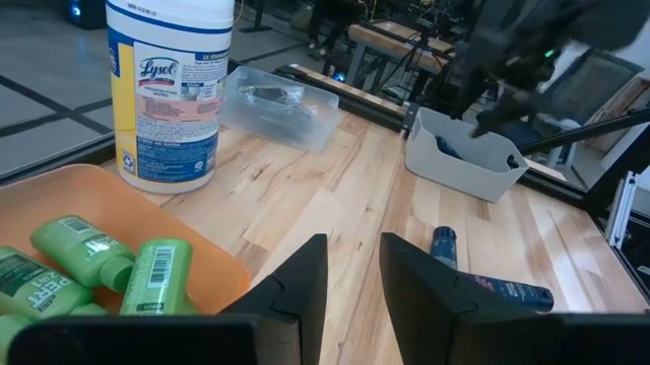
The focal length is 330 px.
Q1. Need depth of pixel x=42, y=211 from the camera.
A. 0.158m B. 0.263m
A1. B

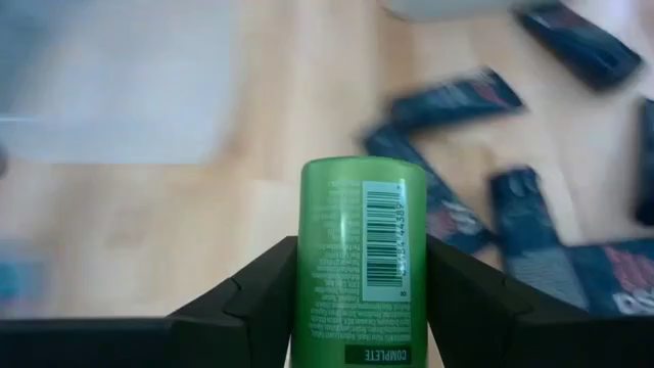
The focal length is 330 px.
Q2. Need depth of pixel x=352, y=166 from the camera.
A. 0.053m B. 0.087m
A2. B

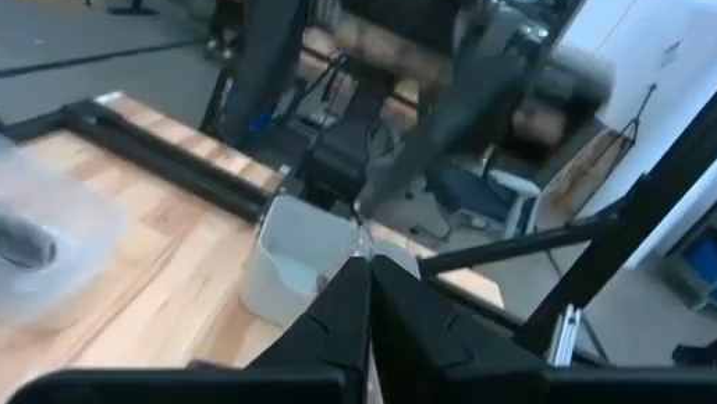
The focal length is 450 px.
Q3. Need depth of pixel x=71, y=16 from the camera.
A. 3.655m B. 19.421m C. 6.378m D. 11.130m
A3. A

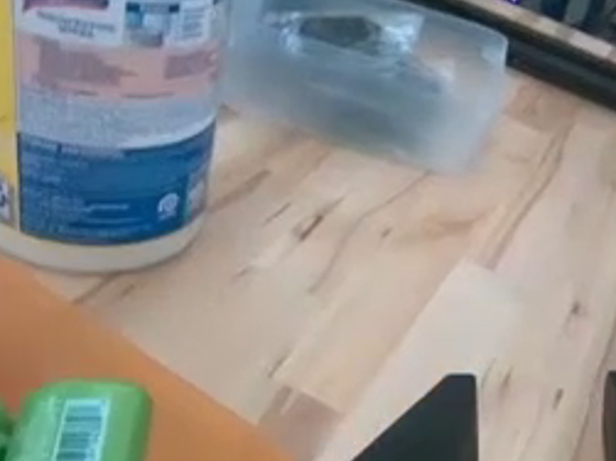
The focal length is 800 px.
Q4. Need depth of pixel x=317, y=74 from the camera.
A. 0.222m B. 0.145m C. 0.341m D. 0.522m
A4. D

